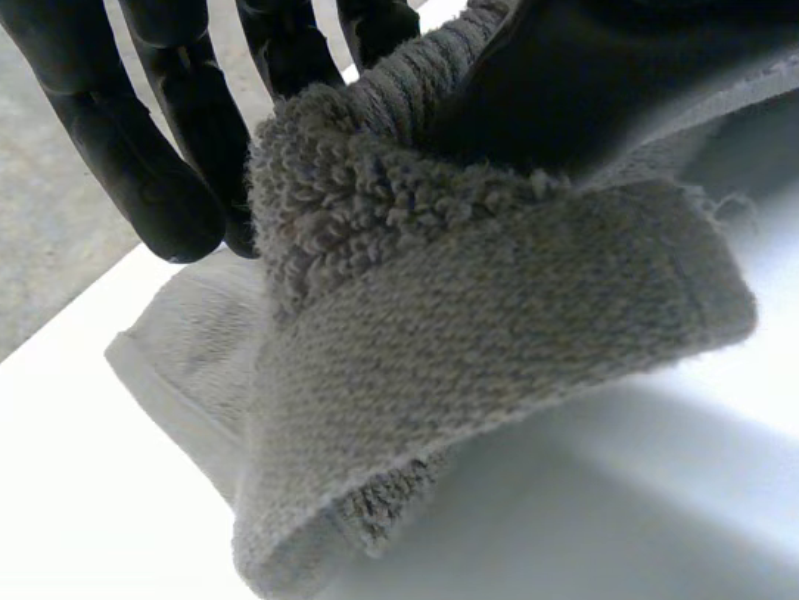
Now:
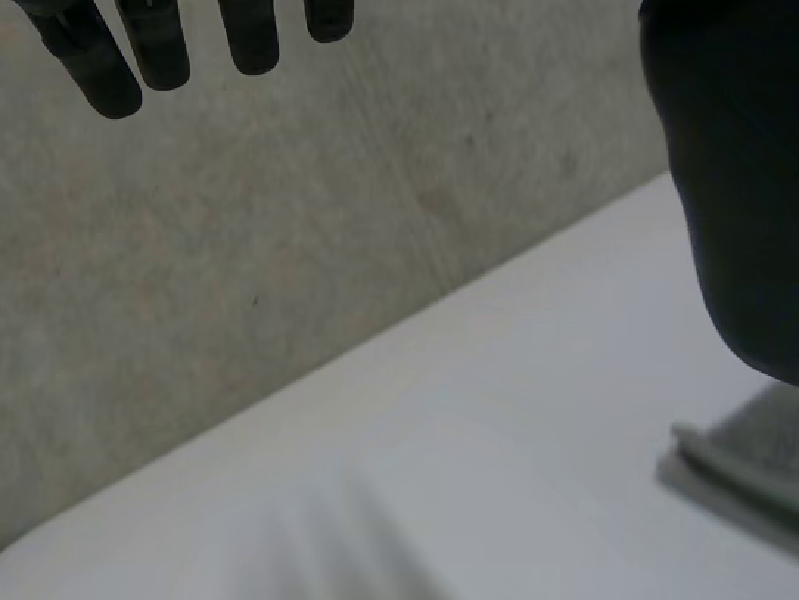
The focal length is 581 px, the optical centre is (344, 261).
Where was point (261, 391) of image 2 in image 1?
[5, 347]
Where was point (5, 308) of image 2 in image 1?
out of view
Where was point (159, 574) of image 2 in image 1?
out of view
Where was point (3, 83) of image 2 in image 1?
out of view
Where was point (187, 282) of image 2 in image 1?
out of view
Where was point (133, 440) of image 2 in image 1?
out of view
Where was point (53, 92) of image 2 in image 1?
out of view
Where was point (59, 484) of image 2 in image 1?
out of view
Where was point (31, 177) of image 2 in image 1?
out of view
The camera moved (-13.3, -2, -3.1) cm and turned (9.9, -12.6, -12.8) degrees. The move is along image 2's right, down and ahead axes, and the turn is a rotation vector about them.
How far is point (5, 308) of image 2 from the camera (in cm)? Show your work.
Same point in image 1: out of view, so can't triangulate
Depth: about 56.3 cm
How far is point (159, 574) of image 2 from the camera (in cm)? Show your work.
Same point in image 1: out of view, so can't triangulate
Depth: about 40.2 cm
